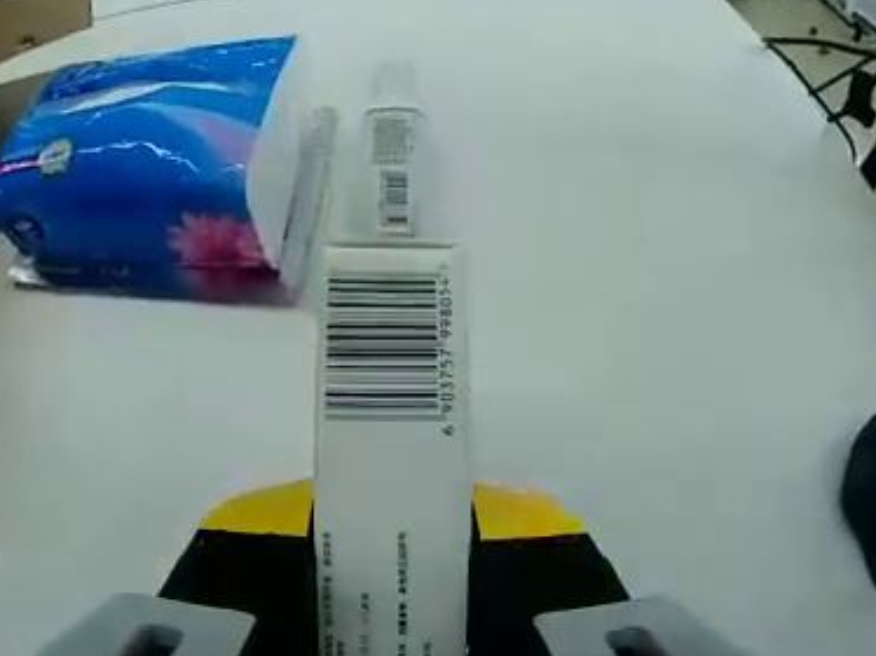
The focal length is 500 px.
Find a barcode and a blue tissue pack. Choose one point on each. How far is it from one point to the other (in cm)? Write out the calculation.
Barcode: pixel (382, 343), depth ≈ 8.8 cm
Blue tissue pack: pixel (144, 179), depth ≈ 15.7 cm
Gap across the image ≈ 9.4 cm
Depth gap = 15.7 - 8.8 = 6.9 cm
Total distance = √(gap across the image² + depth gap²) = √(9.4² + 6.9²) = 11.7 cm
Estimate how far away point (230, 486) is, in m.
0.150
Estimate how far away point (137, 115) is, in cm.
16.4
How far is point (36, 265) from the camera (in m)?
0.193
